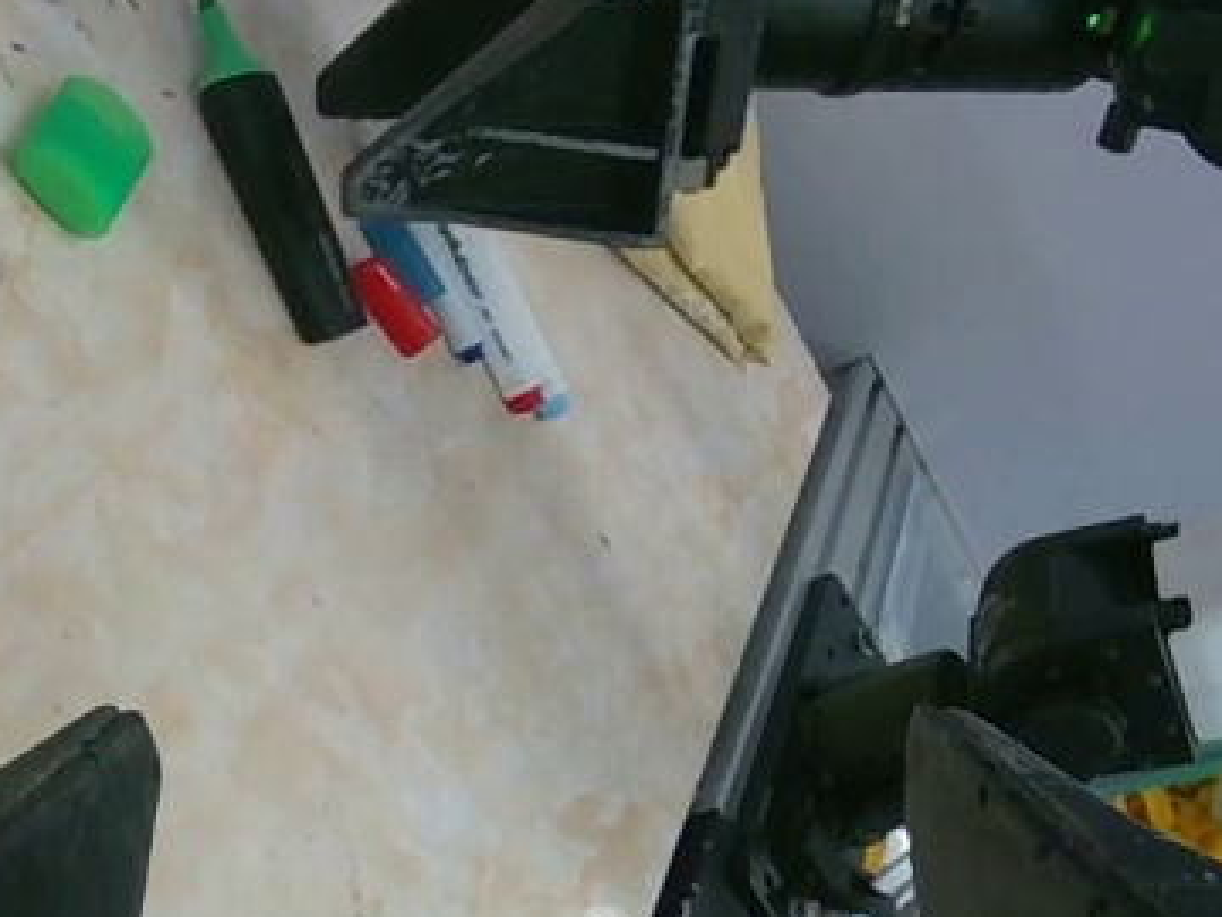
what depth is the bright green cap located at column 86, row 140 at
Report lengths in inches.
13.2in
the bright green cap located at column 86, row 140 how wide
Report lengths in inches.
1.0in
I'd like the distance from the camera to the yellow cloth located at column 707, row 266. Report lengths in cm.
61.6cm
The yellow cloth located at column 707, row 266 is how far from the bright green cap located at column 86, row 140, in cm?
33.2cm
